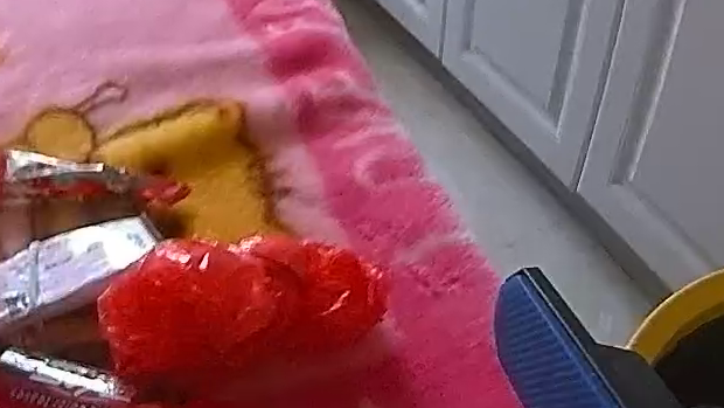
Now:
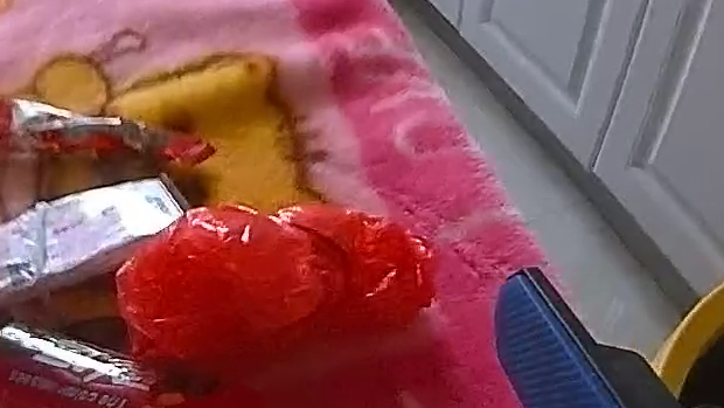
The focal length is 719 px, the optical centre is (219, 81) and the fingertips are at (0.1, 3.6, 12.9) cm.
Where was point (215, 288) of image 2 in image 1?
[181, 310]
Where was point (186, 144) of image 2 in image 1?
[163, 186]
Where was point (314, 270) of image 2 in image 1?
[268, 292]
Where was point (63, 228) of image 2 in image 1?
[53, 264]
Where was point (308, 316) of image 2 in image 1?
[260, 332]
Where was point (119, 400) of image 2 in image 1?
out of view
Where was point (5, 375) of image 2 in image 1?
[5, 394]
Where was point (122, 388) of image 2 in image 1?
[106, 400]
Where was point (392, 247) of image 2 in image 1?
[347, 271]
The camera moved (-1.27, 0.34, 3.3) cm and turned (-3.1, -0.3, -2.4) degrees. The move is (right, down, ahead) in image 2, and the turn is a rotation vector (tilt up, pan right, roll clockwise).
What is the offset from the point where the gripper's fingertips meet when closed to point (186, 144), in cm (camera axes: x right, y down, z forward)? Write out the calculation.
Same point in image 1: (163, 186)
Lens distortion: small
Corrected for the turn = (163, 186) rotated by (3.1, 0.3, 2.4) degrees = (164, 144)
Parallax in x = 164 − 186 = -22 px
Pixels from centre = 164 − 219 = -55 px
Depth = (focal length × move right − pixels from centre × move ahead) ÷ parallax = (719 × (-1.27) − (-55) × 3.3) ÷ (-22) = (-913.13 − (-181.5)) ÷ (-22) = -731.63 ÷ (-22) = 33.3 cm
Right of the camera = (x − centre x) × depth ÷ focal length = (186 − 219) × 33.3 ÷ 719 = -1.5 cm
Down from the camera = (y − centre y) × depth ÷ focal length = (144 − 81) × 33.3 ÷ 719 = 2.9 cm
Offset = (right, down, depth) − fingertips = (-1.5, 2.9, 33.3) − (0.1, 3.6, 12.9) = (-1.6, -0.7, 20.4) cm
Between the fingers? no
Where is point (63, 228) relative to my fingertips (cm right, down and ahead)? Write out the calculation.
Same point in image 1: (53, 264)
Lens distortion: too large to triangulate
Depth ≈ 25.4 cm
Right of the camera ≈ -5.7 cm
Down from the camera ≈ 5.4 cm
Offset = (right, down, depth) − fingertips = (-5.7, 5.4, 25.4) − (0.1, 3.6, 12.9) = (-5.8, 1.8, 12.5) cm
Between the fingers? no
